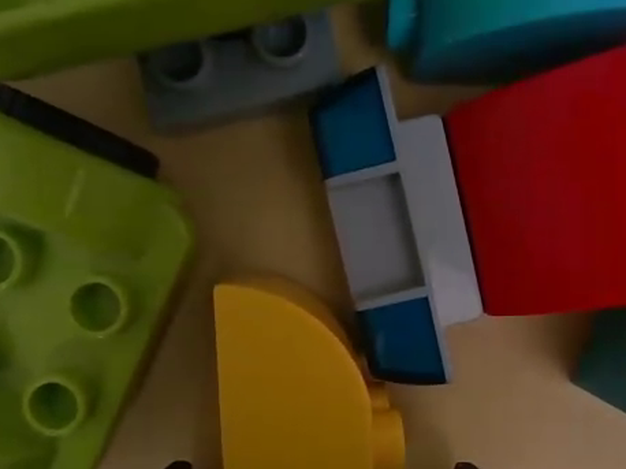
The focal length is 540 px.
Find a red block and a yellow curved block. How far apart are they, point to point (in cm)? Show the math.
Red block: pixel (600, 171), depth ≈ 6.9 cm
Yellow curved block: pixel (295, 445), depth ≈ 6.7 cm
Offset across the image ≈ 5.3 cm
Depth offset = 6.9 − 6.7 = 0.2 cm
Straight-line distance = √(offset across the image² + depth offset²) = √(5.3² + 0.2²) = 5.3 cm
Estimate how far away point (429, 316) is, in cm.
8.2
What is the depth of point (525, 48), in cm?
7.8
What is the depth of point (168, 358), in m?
0.099
